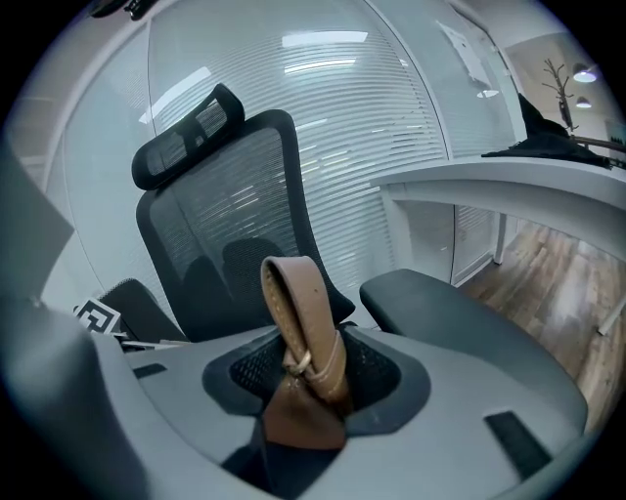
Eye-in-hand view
Which is closer: pixel (427, 236), pixel (334, 117)?
Pixel (334, 117), I think.
Measure pixel (427, 236) to pixel (285, 251), straight line. I need it in centimeters.
approx 63.9 cm
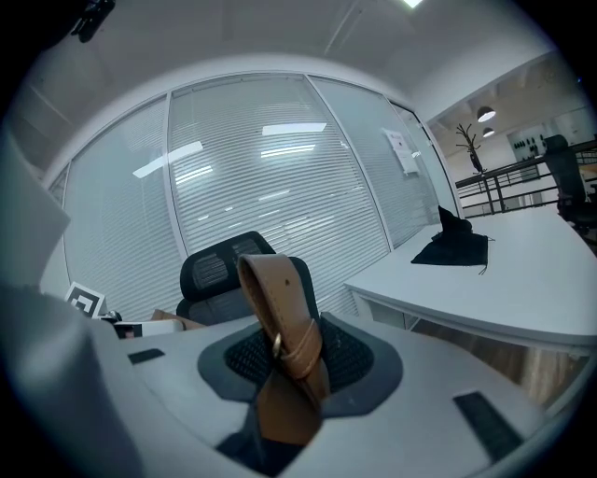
Which is closer: pixel (171, 233), the buckled brown strap at (284, 331)?
The buckled brown strap at (284, 331), I think.
Measure the buckled brown strap at (284, 331) to pixel (361, 230), straight line. I need it in centimeters.
approx 82.5 cm
